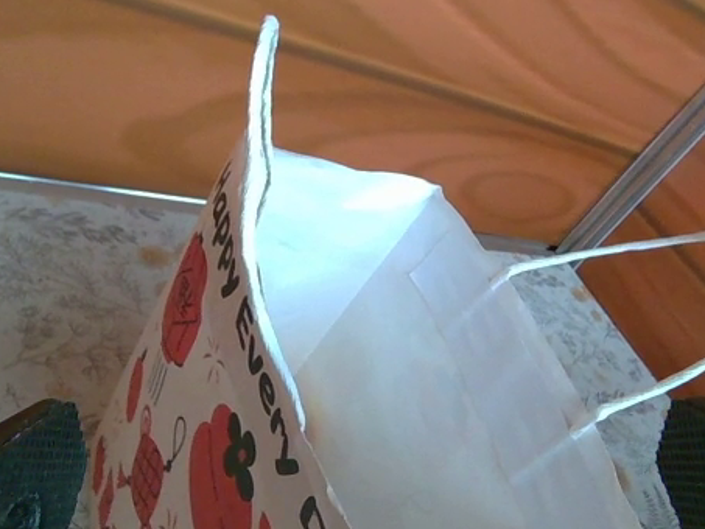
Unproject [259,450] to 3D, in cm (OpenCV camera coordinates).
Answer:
(-3.0, 5.9, 19.8)

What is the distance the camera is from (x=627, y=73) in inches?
29.51

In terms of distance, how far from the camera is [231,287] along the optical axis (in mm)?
221

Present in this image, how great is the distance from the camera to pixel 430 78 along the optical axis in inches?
25.99

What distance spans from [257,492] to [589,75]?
2.284 ft

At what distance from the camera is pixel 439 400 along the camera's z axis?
1.000 ft

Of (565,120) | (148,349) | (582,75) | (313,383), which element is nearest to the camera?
(148,349)

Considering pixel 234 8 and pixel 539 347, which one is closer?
pixel 539 347

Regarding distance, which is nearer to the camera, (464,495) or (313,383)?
(464,495)

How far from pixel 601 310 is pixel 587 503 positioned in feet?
2.320

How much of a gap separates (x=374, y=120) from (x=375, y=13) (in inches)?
5.14

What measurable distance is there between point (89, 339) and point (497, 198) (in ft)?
1.925

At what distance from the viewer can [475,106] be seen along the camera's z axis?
2.345 feet

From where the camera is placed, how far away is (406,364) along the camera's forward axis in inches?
12.90

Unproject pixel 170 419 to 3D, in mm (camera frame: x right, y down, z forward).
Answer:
(-78, 66, 267)

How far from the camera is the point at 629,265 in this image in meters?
0.919

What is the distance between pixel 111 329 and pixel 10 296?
0.076 meters

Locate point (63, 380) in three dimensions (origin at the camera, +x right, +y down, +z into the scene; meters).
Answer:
(-0.202, 0.080, 0.431)

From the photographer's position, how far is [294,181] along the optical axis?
275 mm

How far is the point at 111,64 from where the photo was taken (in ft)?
1.717

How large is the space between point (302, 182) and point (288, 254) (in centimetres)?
5.0

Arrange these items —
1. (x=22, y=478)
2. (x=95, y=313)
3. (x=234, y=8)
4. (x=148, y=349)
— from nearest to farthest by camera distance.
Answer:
(x=22, y=478) → (x=148, y=349) → (x=95, y=313) → (x=234, y=8)

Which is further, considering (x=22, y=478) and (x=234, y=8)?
(x=234, y=8)
